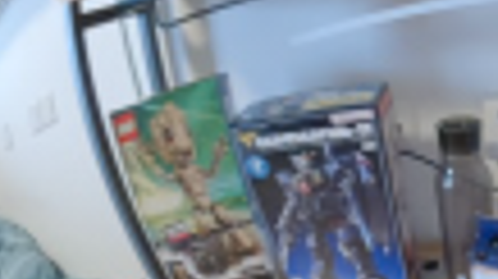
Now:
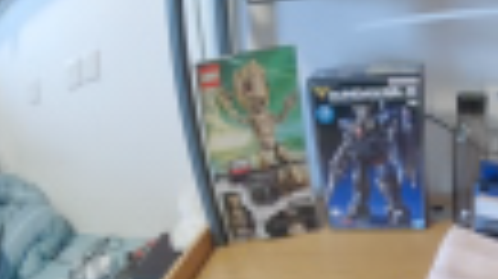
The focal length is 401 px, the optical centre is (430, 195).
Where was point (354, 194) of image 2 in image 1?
[314, 262]
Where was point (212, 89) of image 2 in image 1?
[130, 143]
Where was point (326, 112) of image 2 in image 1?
[258, 164]
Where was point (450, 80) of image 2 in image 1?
[435, 96]
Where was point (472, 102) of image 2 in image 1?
[459, 135]
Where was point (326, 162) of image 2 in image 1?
[272, 225]
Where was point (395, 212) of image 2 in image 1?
out of view
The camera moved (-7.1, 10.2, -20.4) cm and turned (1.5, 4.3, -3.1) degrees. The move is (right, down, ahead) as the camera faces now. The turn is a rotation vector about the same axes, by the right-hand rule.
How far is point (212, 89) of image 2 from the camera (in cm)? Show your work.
Same point in image 1: (130, 143)
Lens distortion: too large to triangulate
Estimated depth ≈ 62.8 cm
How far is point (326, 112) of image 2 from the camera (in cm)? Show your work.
Same point in image 1: (258, 164)
Lens distortion: too large to triangulate
Estimated depth ≈ 66.0 cm
